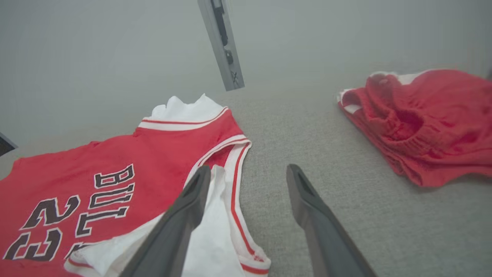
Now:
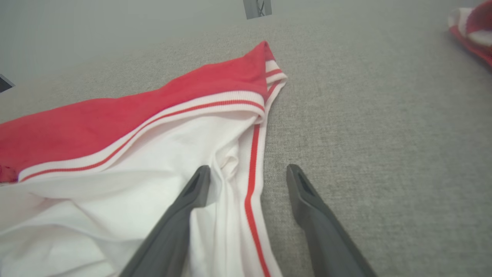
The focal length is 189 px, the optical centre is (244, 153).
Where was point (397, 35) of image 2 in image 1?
[310, 108]
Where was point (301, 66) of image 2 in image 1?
[255, 130]
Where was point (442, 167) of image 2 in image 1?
[320, 181]
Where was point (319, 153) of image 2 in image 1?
[262, 179]
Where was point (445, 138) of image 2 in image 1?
[324, 166]
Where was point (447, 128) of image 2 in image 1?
[325, 161]
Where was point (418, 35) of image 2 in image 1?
[322, 108]
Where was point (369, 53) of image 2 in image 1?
[293, 121]
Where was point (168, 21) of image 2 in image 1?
[161, 89]
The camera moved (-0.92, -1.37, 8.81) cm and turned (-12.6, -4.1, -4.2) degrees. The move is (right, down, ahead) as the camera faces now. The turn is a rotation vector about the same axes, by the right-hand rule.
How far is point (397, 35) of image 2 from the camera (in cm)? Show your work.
Same point in image 1: (310, 108)
Lens distortion: too large to triangulate
Estimated depth ≈ 14.9 cm
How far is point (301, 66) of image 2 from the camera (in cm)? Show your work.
Same point in image 1: (255, 130)
Lens distortion: small
Corrected for the turn = (255, 130) rotated by (12.6, 4.1, 4.2) degrees = (273, 87)
Shift in x = 273 - 301 = -28 px
Pixels from centre = 273 - 244 = 29 px
Depth = (focal length × move right - pixels from centre × move ahead) / shift = (189 × (-0.92) - 29 × 8.81) / (-28) = (-173.88 - 255.49) / (-28) = -429.37 / (-28) = 15.3 cm
